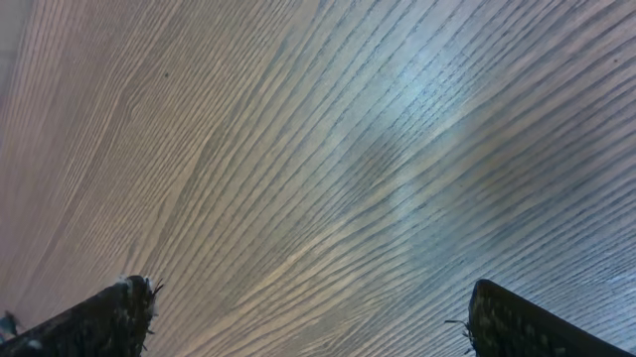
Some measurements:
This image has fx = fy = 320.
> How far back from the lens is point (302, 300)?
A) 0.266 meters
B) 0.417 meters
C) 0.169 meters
A
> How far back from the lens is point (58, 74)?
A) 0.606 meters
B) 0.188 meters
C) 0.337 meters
C
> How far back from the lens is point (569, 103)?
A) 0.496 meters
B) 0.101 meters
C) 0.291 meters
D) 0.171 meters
D
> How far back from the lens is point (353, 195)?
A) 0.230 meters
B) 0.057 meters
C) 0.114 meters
A
